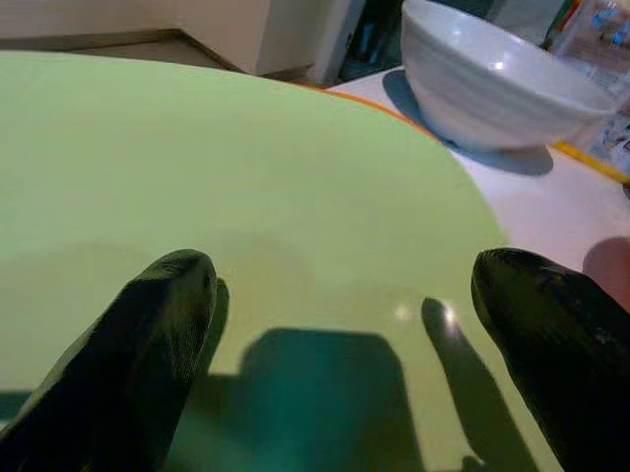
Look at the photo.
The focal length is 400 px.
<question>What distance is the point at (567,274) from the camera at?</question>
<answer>Maybe 3.0 inches.</answer>
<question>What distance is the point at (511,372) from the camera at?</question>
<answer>Maybe 3.4 inches.</answer>
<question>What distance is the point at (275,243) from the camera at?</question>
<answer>Maybe 5.1 inches.</answer>
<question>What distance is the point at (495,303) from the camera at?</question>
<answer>Maybe 3.6 inches.</answer>
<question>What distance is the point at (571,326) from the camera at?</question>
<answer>Maybe 2.6 inches.</answer>
